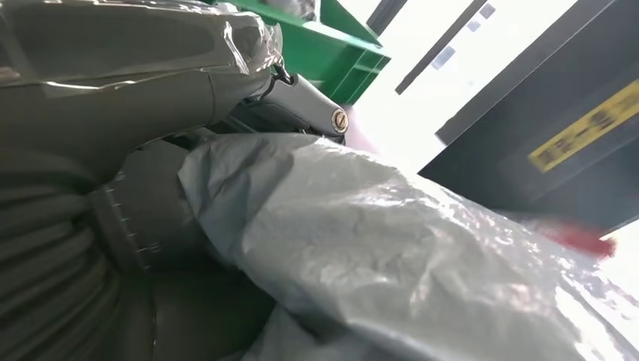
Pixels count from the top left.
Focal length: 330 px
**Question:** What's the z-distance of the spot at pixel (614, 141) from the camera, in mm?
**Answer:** 263 millimetres.

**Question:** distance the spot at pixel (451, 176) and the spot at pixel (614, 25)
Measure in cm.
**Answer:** 17.8 centimetres.

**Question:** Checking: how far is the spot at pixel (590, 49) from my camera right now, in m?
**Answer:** 0.266 metres.

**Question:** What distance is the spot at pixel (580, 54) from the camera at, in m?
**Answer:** 0.271 metres.

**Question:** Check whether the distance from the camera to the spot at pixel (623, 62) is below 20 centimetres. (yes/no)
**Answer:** No.

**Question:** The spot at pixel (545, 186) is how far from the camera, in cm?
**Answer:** 29.7 centimetres.

